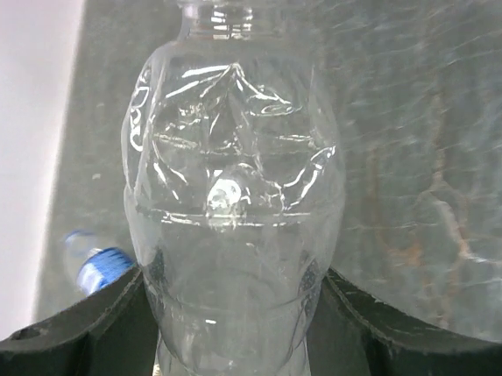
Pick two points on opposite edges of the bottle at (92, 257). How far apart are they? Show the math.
Physical size ≈ 6.3 cm
Endpoints: (70, 280), (110, 240)
Apparent size = √((110 − 70)² + (280 − 240)²) = 57 px
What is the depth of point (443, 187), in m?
0.201
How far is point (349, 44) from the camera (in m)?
0.248
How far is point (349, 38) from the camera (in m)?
0.249
